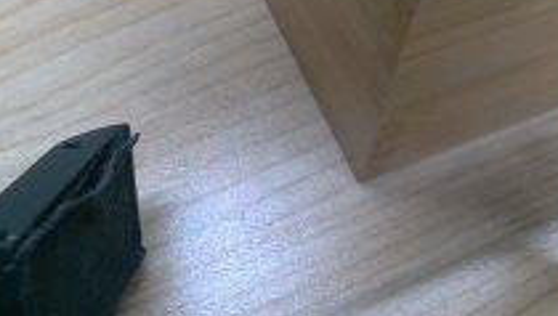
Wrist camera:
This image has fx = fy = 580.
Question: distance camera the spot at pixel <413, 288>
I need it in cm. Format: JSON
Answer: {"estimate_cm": 10.0}

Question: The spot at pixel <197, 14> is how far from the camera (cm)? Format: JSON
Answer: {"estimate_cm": 12.6}

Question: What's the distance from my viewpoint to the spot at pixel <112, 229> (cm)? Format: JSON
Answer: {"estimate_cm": 8.2}

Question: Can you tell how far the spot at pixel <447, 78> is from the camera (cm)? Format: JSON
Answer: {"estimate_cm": 8.5}

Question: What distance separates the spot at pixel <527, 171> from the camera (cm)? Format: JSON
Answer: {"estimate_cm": 11.0}

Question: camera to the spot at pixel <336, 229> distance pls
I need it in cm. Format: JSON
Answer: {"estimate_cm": 10.4}

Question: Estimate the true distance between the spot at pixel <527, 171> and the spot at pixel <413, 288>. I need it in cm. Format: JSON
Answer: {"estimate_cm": 3.4}

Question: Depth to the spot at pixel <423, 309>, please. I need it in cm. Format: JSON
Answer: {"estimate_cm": 9.8}

